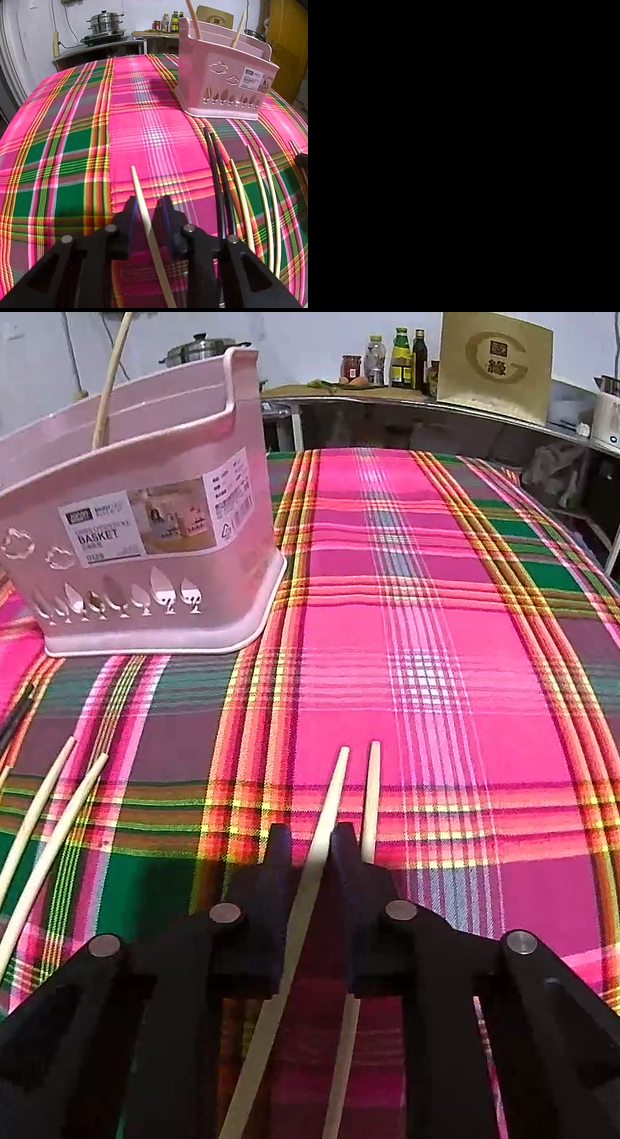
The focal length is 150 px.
camera depth of the plaid cloth seen at (80, 142) = 16.6 centimeters.
range the plaid cloth seen at (80, 142) to the loose chopsticks seen at (261, 183) = 22.3 centimeters.
estimated depth of the loose chopsticks seen at (261, 183) = 13.1 centimeters.
foreground pick, the spot at (32, 127) vs the spot at (182, 242) = The spot at (182, 242).
